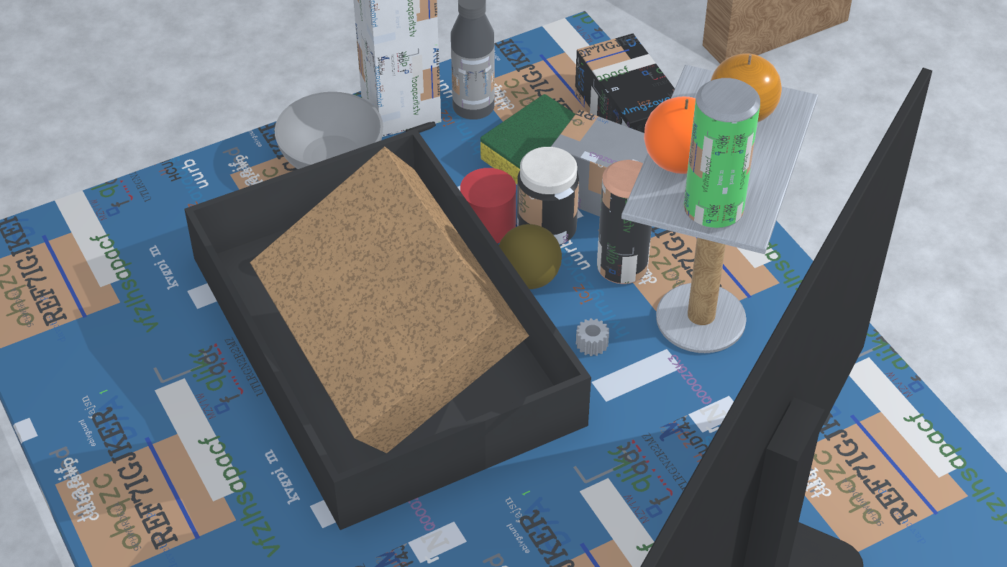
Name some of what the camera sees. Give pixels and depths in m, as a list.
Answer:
- ball (532, 254): 1.703 m
- cylinder (492, 199): 1.759 m

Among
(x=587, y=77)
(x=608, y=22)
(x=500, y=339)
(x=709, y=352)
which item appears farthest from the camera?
(x=608, y=22)

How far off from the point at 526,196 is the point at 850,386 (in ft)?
1.24

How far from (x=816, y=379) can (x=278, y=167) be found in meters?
0.73

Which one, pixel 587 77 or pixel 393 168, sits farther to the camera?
pixel 587 77

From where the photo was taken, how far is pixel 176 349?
1.70 meters

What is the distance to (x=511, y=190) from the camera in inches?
69.62

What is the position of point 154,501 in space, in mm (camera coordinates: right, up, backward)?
(-324, -202, -1575)

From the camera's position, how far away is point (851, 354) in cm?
154.0

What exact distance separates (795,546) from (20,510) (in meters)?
1.45

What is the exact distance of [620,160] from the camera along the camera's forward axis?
177.0 centimetres

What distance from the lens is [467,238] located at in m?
1.75

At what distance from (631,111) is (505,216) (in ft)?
0.62

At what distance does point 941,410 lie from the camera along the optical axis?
1.65 metres

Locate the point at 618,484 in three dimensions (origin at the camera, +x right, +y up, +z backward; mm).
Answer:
(108, -188, -1588)

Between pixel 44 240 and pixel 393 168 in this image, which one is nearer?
pixel 393 168

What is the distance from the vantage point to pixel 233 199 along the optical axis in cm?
173.7

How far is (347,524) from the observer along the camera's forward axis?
61.18 inches
